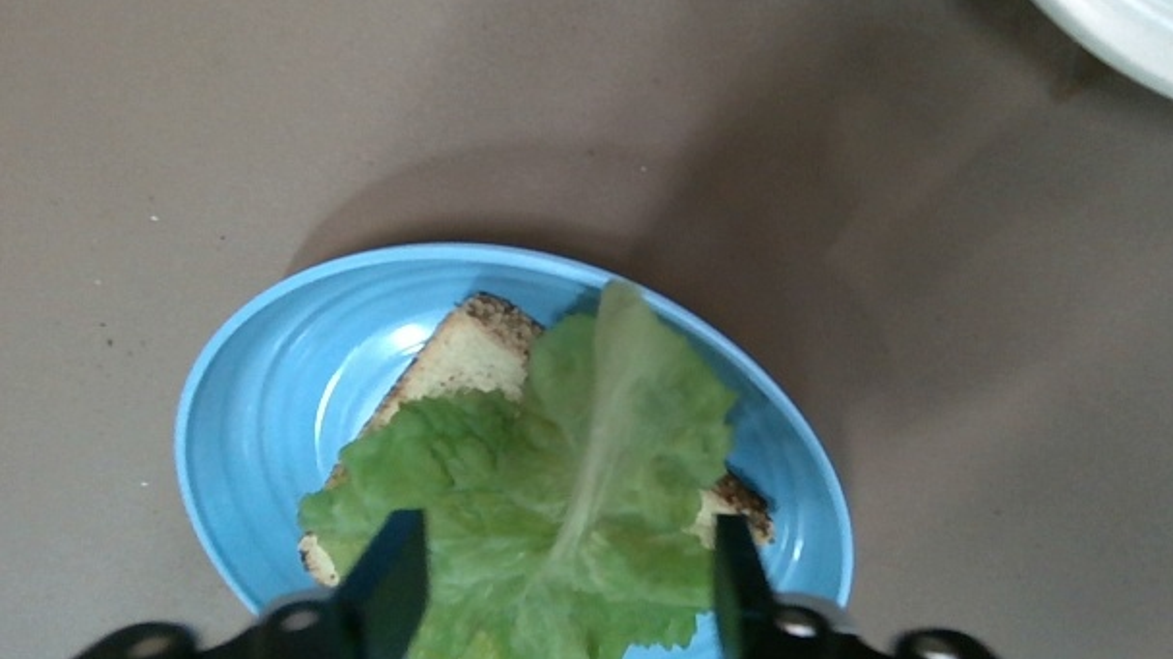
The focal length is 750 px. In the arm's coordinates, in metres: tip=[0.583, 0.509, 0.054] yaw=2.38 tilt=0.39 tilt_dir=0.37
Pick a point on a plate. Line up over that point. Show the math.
Plate: pixel (298, 370)
Where the gripper would land: (573, 549)
Gap right in the picture: about -0.088 m
Gap up in the picture: about 0.010 m
Picture right, in the arm's axes = (cos(yaw), sin(yaw)) = (cos(2.38), sin(2.38)) = (-0.724, 0.690)
Picture up, in the arm's axes = (-sin(yaw), cos(yaw)) = (-0.690, -0.724)
Move = gap right * picture right + gap up * picture up = -0.088 * (-0.724, 0.690) + 0.010 * (-0.690, -0.724) = (0.057, -0.068) m
New position = tip + move = (0.583, 0.509) + (0.057, -0.068) = (0.640, 0.441) m
Distance to move = sqrt(0.057^2 + (-0.068)^2) = 0.089 m
Lined up already (within 0.02 m)? 0.089 >= 0.02, so no
